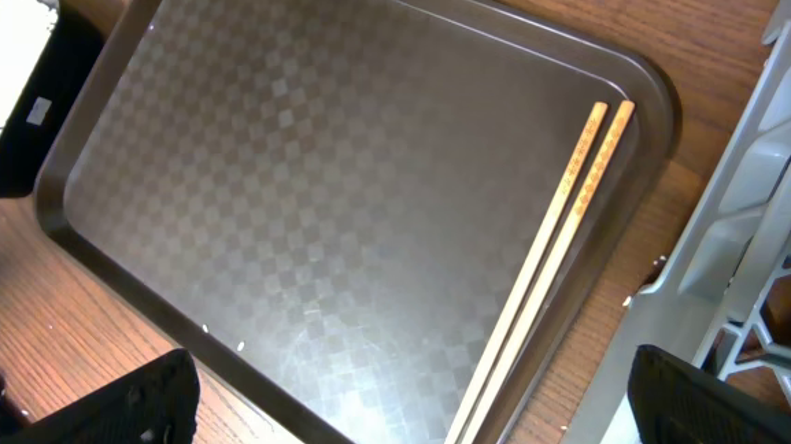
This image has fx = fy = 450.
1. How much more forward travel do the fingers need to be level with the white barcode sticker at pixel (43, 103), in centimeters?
29.4 centimeters more.
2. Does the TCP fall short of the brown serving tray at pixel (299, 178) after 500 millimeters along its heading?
no
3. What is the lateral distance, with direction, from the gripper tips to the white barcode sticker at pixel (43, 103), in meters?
Around 0.296 meters to the left.
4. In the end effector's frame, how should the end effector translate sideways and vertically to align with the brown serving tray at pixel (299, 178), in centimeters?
It's 7.4 centimeters to the left and 3.0 centimeters down in the gripper's frame.
